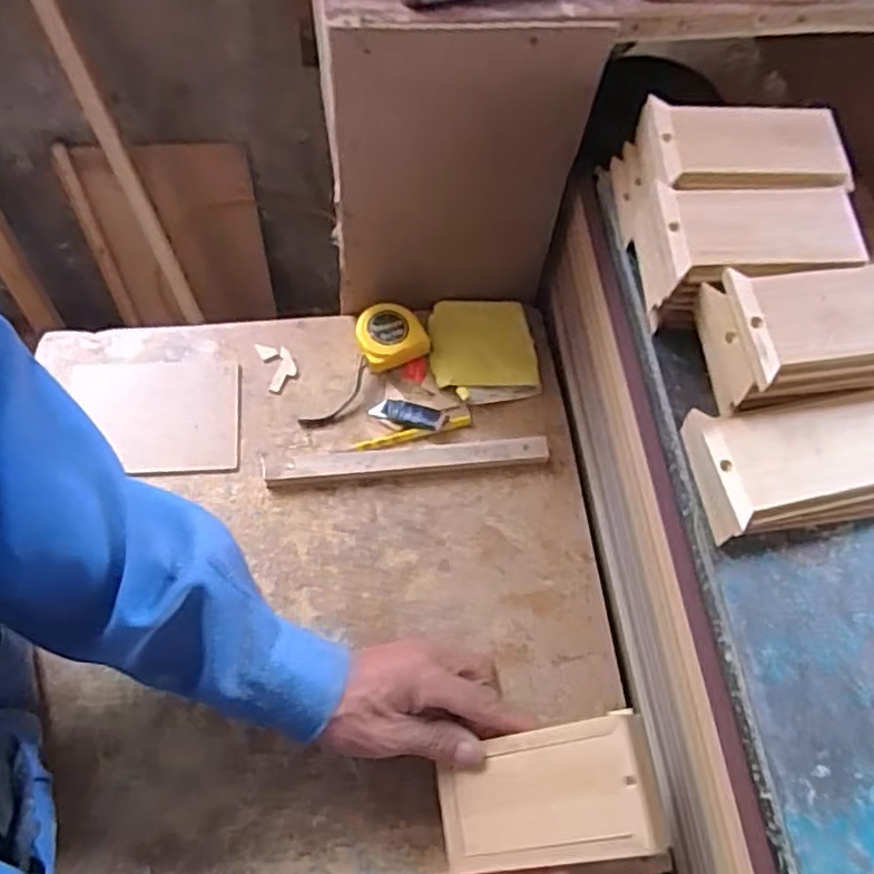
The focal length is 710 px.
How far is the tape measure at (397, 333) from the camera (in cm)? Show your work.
Edge pixels: (358, 347), (422, 323)
Actual span: about 6.0 cm
Span in pixels = sqrt((422 - 358)^2 + (347 - 323)^2) = 68 px
Distance = focal length * actual span / span in pixels = 710 * 6.0 / 68 = 62.6 cm
